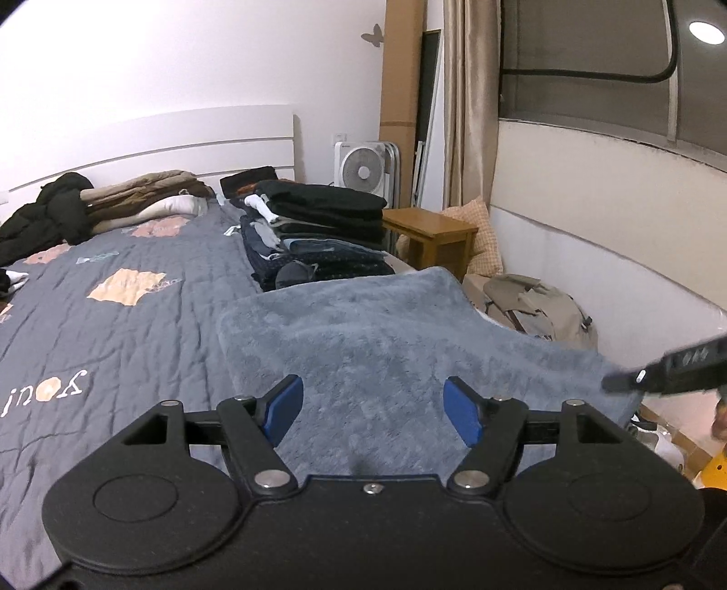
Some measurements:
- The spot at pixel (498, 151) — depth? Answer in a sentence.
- The range from the camera to the spot at pixel (498, 151) is 48.3in.
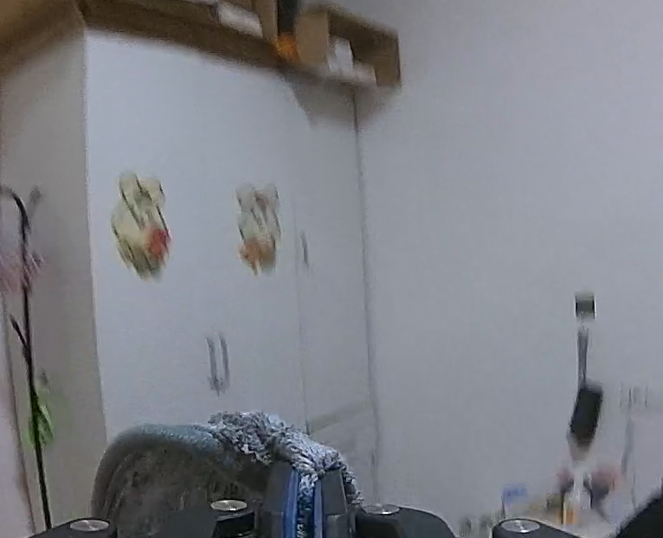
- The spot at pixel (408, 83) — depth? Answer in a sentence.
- The range from the camera to the spot at pixel (408, 83) is 86.6in.
